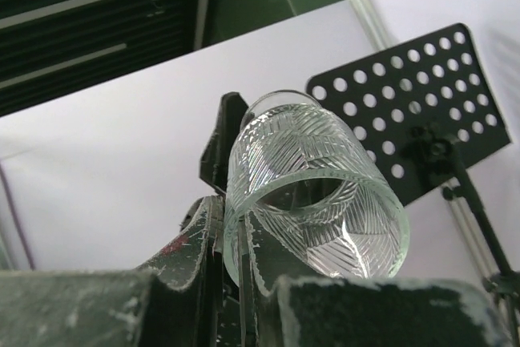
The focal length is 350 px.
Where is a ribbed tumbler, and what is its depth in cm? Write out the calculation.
Location: (319, 162)
Opposite edges: (227, 188), (386, 181)
Size in pixels = sqrt((386 - 227)^2 + (188 - 181)^2) = 159 px
Real size: about 6.1 cm
Depth = focal length * real size / size in pixels = 350 * 6.1 / 159 = 13.4 cm
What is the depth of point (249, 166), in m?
0.144
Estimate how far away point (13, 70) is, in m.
2.554
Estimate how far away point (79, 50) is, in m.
2.683
